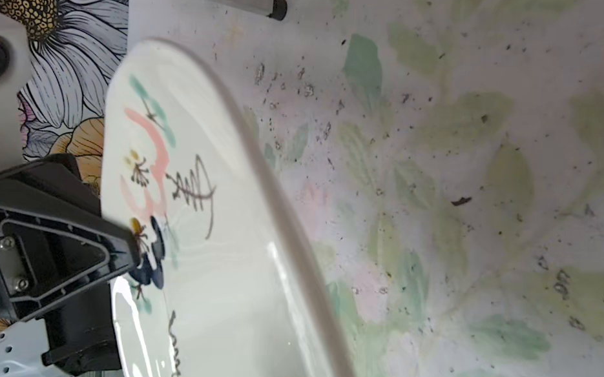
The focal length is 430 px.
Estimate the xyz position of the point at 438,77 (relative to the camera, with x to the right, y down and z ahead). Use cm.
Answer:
(7.7, -5.8, 25.3)

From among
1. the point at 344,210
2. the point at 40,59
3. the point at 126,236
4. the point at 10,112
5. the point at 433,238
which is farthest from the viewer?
the point at 40,59

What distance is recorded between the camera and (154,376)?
0.573 feet

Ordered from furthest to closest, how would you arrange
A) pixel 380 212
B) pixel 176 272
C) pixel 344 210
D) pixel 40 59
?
1. pixel 40 59
2. pixel 344 210
3. pixel 380 212
4. pixel 176 272

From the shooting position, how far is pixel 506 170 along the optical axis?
0.738 ft

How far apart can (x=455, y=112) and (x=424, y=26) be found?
0.052 m

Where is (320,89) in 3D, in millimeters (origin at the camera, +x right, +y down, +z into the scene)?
(13, -68, 328)

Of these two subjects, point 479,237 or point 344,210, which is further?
point 344,210

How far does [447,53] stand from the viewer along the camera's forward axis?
0.814 feet

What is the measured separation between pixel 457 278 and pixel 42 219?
0.217 metres

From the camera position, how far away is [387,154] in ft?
0.923

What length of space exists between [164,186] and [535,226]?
0.175 m

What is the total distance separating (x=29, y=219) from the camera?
19.4 centimetres

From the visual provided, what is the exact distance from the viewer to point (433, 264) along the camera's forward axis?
25.9 cm

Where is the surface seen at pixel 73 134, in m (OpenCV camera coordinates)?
(-0.371, -0.080, 0.691)

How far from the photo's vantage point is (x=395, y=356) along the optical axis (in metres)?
0.282

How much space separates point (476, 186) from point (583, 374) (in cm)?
9.4

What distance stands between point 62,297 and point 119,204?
56mm

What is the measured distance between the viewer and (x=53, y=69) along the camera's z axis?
0.647m

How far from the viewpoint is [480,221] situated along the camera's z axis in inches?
9.29

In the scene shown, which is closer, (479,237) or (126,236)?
(126,236)

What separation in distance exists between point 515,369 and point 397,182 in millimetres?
115

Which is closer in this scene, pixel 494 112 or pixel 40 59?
pixel 494 112
